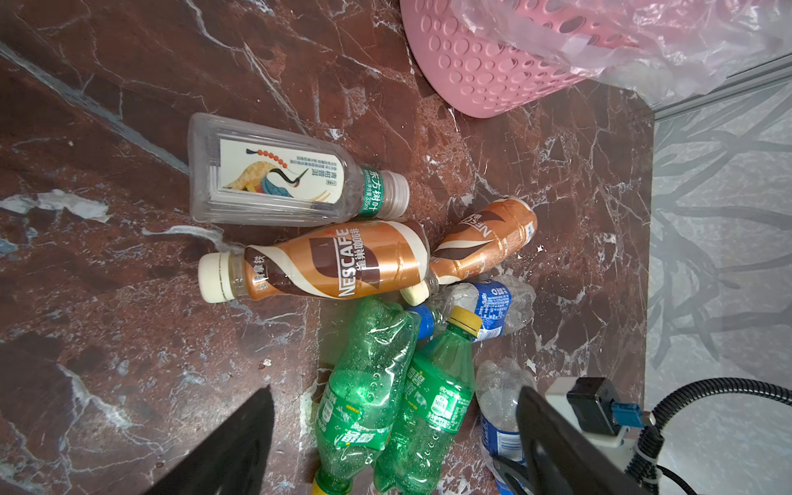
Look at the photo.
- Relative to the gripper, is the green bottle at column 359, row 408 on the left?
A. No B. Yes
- B.
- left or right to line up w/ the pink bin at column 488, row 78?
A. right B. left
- A.
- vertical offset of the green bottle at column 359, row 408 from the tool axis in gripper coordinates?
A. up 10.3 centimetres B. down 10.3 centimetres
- B.
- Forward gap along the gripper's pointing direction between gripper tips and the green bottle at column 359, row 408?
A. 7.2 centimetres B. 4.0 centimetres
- A.
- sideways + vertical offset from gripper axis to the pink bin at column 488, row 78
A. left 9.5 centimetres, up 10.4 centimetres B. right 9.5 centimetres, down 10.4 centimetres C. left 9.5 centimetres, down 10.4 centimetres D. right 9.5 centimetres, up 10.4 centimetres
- D.
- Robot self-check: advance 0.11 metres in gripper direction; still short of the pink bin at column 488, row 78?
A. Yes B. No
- A.
